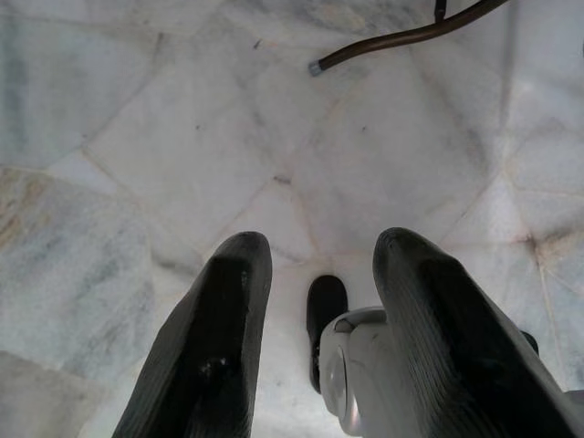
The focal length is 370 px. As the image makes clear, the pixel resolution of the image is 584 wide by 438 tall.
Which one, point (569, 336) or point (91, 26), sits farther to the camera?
point (91, 26)

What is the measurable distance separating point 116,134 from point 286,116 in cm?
32.9

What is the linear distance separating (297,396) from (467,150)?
543mm

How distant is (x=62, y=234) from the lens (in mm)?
682

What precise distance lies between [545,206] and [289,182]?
18.56 inches

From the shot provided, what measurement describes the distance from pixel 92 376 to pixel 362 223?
552 mm

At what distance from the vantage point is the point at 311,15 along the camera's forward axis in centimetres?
73.3

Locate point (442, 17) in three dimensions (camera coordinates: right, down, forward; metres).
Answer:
(0.234, -0.326, 0.580)

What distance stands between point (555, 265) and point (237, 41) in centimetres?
73.0

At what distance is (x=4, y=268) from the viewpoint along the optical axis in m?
0.68

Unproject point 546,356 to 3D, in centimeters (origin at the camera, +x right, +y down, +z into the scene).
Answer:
(43.6, 23.3, 63.8)

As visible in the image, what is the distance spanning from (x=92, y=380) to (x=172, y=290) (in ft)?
0.68

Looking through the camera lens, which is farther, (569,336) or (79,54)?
(79,54)

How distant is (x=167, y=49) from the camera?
0.73 m

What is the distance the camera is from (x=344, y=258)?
667 millimetres

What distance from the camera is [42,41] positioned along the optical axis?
788 mm

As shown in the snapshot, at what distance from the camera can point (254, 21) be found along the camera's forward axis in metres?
0.73

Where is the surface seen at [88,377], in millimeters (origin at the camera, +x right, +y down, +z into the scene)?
(-366, 274, 648)

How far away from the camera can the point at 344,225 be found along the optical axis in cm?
67.5

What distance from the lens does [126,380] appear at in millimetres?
647
